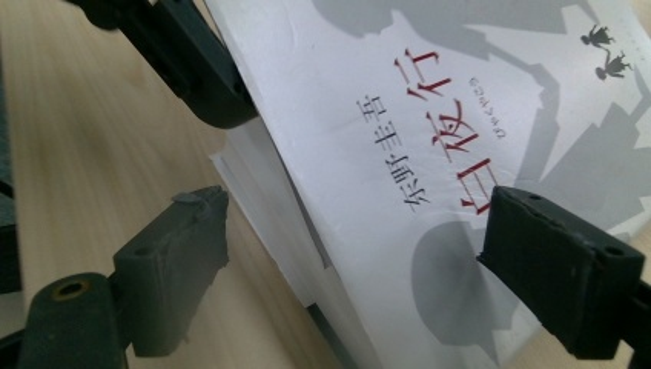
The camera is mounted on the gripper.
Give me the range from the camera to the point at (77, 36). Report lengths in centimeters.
22.3cm
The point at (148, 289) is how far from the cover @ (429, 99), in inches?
3.8in
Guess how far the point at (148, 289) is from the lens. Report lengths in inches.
2.4in
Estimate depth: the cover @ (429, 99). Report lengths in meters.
0.111m
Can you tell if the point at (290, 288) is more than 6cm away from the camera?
yes
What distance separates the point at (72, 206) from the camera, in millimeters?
152mm
